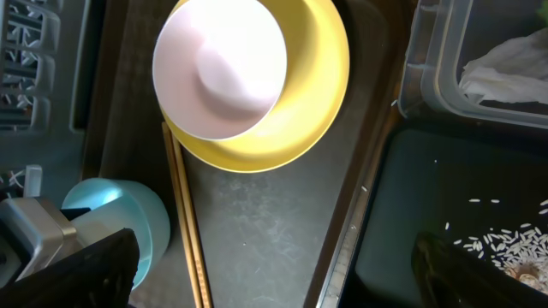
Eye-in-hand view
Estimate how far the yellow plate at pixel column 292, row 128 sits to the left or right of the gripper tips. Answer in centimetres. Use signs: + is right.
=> 1.8
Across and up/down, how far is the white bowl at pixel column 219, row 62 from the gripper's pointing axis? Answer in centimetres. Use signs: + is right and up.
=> (-5.1, 3.9)
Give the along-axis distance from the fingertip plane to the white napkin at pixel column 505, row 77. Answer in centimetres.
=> 12.4
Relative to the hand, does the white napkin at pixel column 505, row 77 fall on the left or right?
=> right
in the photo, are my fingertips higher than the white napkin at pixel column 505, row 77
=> no
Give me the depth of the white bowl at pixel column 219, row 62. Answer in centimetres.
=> 26.8
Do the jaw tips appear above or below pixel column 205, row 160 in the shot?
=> below
